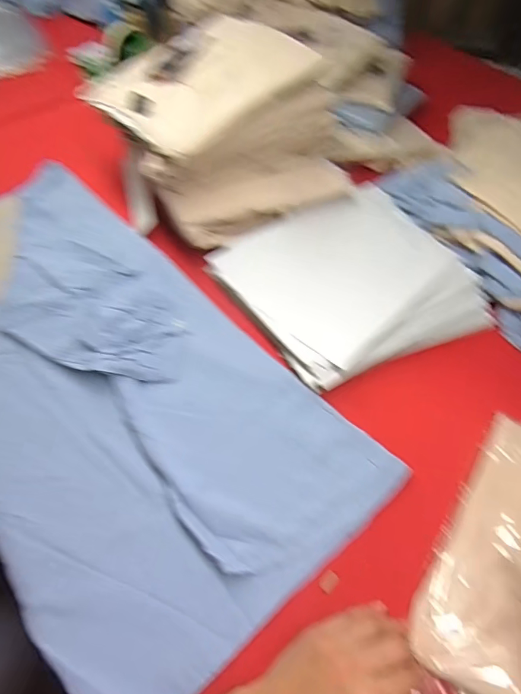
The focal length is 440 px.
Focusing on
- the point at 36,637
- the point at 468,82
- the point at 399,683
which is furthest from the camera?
the point at 468,82

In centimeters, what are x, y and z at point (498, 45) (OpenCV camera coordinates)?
(70.5, -89.1, 129.6)

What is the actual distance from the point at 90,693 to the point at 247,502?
0.628ft

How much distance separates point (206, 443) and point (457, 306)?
350mm

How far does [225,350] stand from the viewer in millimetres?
519

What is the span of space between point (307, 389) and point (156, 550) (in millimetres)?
221

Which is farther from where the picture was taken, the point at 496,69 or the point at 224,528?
the point at 496,69

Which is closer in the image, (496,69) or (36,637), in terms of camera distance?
(36,637)

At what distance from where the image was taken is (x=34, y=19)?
3.454ft

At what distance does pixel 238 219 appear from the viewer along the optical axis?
60.6cm

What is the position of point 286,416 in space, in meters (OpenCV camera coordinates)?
(0.029, 0.075, 0.473)

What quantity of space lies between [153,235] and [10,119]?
1.402ft

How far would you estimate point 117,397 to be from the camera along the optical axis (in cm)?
48.8

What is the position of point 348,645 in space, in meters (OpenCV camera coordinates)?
(0.065, 0.222, 0.325)

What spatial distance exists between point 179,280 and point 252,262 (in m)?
0.101

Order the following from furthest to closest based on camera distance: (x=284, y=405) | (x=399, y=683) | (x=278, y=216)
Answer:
(x=278, y=216) → (x=284, y=405) → (x=399, y=683)

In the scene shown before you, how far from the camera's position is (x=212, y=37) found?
61.7cm

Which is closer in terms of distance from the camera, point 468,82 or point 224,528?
point 224,528

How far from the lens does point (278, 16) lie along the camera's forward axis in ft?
2.800

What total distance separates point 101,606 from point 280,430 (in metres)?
0.228

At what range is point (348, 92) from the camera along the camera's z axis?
752mm

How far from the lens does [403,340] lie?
19.94 inches

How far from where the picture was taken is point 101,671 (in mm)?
357
